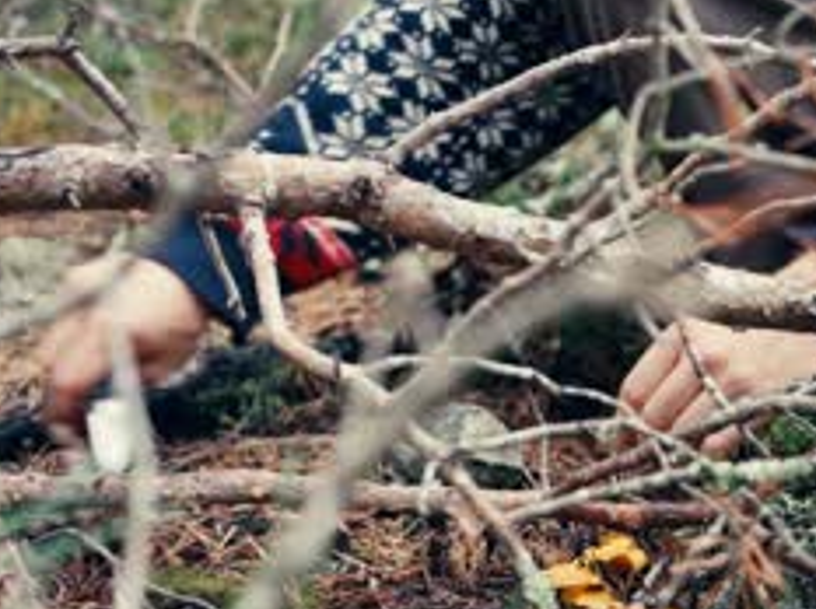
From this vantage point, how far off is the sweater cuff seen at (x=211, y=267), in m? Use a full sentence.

Looking through the camera, the sweater cuff seen at (x=211, y=267) is about 1.376 metres away.

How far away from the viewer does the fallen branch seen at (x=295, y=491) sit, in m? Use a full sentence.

Looking through the camera, the fallen branch seen at (x=295, y=491) is about 1.133 metres away.

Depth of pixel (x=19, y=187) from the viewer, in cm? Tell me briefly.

Pixel (x=19, y=187) appears at a camera distance of 121.4 centimetres.

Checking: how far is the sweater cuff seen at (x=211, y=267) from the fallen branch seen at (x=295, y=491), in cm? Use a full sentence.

Measured in 3D, the distance from the sweater cuff seen at (x=211, y=267) to the fallen branch seen at (x=295, y=491) is 28.1 centimetres.

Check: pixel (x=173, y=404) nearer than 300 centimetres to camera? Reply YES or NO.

YES

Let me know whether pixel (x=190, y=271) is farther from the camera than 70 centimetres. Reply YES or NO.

YES

